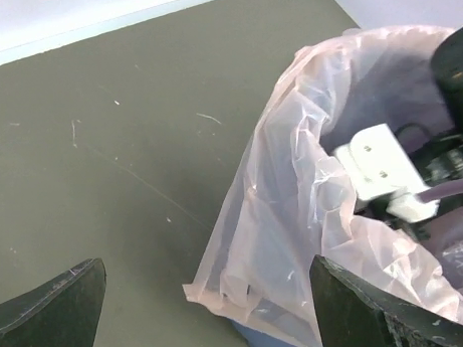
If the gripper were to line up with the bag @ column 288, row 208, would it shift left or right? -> right
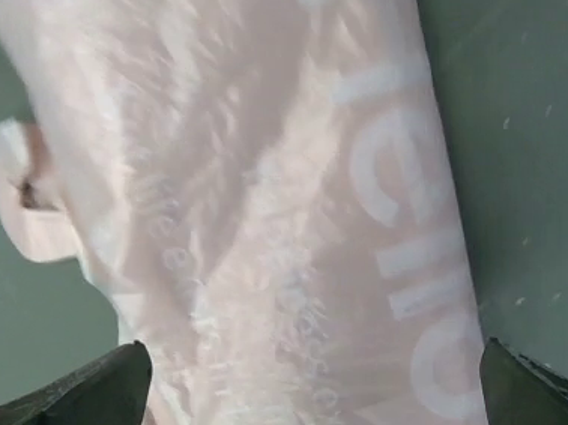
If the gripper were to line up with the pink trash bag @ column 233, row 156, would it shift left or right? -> left
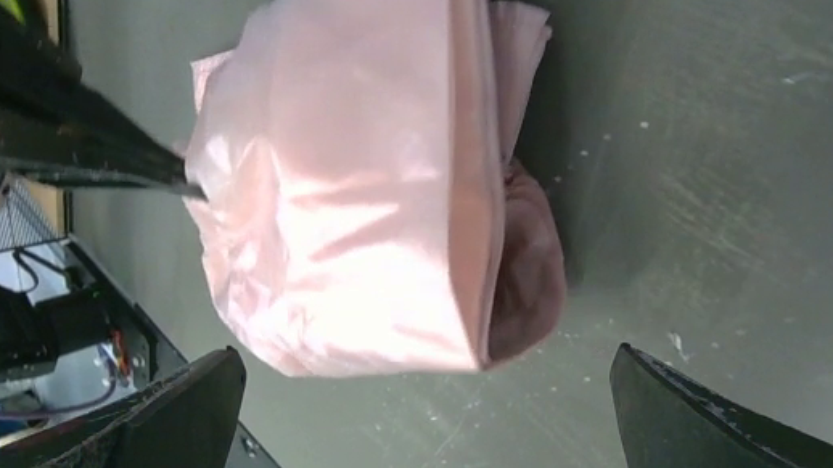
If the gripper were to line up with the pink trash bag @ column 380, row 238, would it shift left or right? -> left
